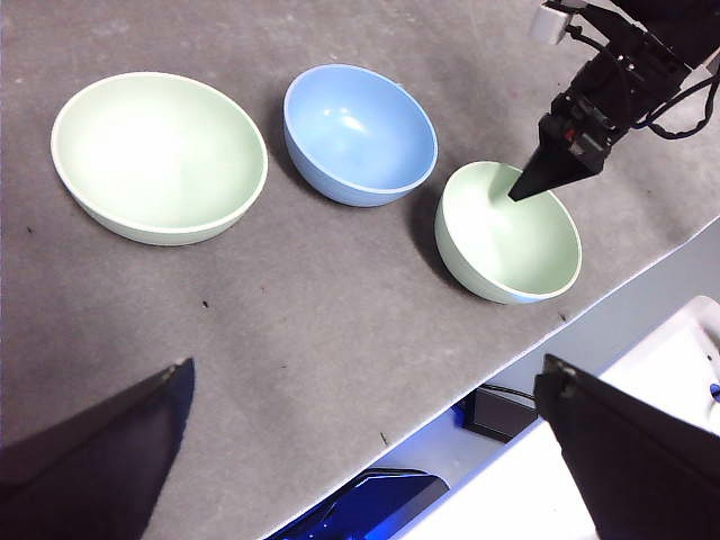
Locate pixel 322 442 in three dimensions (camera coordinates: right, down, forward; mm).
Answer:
(-31, 118, 349)

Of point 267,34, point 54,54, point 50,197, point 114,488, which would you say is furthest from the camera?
point 267,34

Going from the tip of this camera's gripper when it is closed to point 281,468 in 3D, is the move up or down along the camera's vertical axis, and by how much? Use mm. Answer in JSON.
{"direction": "down", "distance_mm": 102}

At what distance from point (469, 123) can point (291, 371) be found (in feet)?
1.19

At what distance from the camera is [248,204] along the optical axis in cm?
35.0

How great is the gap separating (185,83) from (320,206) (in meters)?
0.14

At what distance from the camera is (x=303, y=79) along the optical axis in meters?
0.43

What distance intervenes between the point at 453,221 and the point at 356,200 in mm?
111

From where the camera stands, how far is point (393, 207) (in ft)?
1.56

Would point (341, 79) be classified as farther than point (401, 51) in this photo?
No

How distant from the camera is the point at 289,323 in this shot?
0.38 m

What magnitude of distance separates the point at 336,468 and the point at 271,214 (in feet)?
0.67

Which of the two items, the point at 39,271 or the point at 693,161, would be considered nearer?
the point at 39,271

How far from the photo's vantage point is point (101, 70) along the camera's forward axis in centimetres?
43.0

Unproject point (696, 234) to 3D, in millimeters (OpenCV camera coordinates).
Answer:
(403, -44, 630)

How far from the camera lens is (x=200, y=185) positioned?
0.40 metres

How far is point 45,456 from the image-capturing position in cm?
6.7

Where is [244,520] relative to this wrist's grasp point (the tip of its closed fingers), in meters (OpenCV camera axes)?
(-0.074, 0.124, 0.177)

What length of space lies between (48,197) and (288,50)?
27.8cm

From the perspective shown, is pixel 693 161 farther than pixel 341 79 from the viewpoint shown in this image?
Yes

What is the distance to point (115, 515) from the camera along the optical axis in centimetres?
6.1

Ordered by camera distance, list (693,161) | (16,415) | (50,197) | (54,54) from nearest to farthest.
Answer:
(16,415)
(50,197)
(54,54)
(693,161)

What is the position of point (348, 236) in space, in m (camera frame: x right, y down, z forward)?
(-0.017, -0.029, 0.440)

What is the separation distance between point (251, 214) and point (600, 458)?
0.36 meters

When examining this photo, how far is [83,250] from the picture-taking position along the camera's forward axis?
0.35 metres

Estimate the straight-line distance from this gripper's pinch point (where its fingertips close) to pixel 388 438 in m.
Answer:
0.25

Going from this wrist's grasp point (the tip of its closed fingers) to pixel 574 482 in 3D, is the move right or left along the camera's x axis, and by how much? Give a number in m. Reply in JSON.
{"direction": "right", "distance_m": 0.030}
